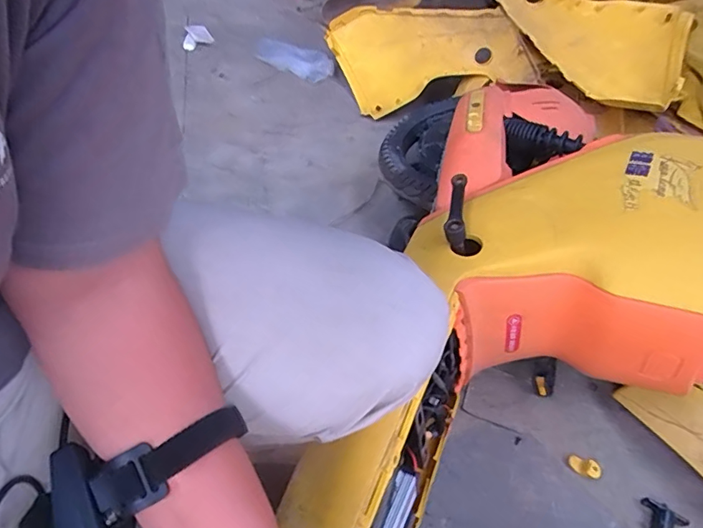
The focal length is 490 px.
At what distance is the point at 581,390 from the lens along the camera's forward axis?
0.875 metres

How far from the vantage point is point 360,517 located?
44.4 cm

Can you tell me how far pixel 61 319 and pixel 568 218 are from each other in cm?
61.3

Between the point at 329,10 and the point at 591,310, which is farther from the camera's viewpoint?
the point at 329,10

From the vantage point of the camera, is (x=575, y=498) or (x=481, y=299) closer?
(x=481, y=299)

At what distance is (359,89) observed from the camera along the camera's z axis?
4.633 ft

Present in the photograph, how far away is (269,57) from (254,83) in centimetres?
14.8

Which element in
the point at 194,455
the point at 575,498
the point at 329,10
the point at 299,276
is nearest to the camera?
the point at 194,455

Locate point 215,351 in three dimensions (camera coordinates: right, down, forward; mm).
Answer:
(-98, 63, 354)

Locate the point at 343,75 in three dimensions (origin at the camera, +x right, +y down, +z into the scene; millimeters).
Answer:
(-23, -559, 1451)

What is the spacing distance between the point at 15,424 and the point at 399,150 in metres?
0.850

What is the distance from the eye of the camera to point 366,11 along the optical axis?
140.7 cm

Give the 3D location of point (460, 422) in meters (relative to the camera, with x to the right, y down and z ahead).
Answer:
(0.182, 0.266, 0.824)

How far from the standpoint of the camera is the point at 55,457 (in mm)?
321

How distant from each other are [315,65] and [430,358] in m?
1.288

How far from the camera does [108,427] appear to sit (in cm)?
30.8

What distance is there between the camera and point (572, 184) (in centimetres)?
73.3

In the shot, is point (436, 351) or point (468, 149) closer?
point (436, 351)

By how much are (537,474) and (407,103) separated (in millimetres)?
961

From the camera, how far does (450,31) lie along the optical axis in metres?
1.290

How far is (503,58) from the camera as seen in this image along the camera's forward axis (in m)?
1.201

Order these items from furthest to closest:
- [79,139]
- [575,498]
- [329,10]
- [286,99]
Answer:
1. [329,10]
2. [286,99]
3. [575,498]
4. [79,139]

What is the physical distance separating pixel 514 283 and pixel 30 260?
55.0 cm
